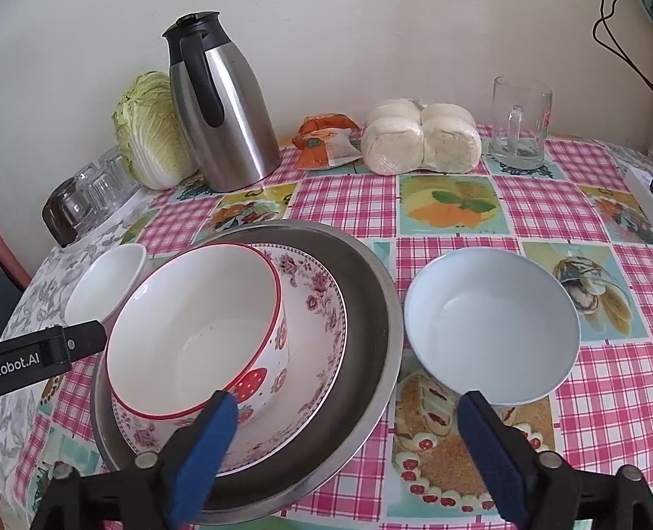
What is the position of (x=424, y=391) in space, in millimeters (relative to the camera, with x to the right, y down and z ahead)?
(67, 86, 200)

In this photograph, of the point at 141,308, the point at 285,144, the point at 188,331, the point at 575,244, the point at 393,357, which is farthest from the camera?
the point at 285,144

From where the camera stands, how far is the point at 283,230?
0.27m

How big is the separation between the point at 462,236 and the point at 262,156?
1.001 feet

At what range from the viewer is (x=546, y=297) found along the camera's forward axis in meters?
0.18

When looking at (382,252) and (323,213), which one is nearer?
(382,252)

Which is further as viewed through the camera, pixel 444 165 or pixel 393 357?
pixel 444 165

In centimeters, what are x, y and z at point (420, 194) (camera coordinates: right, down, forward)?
(10.5, -8.2, 34.9)

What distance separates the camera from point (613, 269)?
228mm

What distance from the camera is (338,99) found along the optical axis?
0.53 meters

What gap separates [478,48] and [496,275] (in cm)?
45.5

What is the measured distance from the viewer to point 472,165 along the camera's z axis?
358mm

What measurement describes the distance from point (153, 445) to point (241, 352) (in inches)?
3.56

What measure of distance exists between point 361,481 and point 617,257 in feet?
1.09

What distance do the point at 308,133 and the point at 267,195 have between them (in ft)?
0.39

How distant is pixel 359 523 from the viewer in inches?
5.74

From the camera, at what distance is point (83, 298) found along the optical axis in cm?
28.6

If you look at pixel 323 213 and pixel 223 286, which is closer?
pixel 223 286

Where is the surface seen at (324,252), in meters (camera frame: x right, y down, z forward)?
(-0.001, -0.009, 0.235)

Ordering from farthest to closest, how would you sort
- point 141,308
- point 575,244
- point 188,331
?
point 575,244
point 188,331
point 141,308

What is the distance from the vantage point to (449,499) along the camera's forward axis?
14.4cm

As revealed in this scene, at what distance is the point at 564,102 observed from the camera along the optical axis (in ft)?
1.39

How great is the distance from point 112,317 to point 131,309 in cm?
8.9
